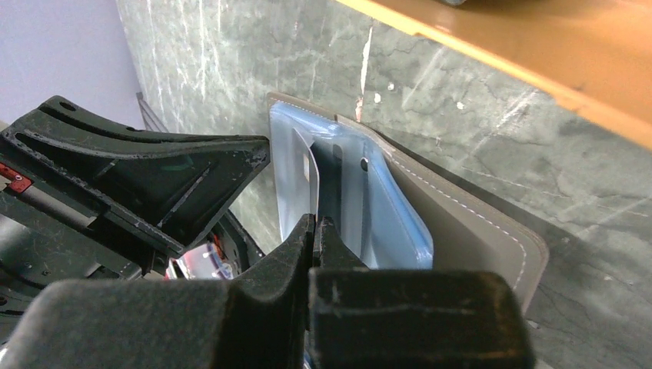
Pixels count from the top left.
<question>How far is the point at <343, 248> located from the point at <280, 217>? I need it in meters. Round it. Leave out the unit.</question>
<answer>0.13</answer>
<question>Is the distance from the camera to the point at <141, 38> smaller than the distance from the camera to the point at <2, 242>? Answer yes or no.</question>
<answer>No.</answer>
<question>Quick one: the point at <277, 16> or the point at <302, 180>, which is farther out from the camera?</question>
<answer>point at <302, 180></answer>
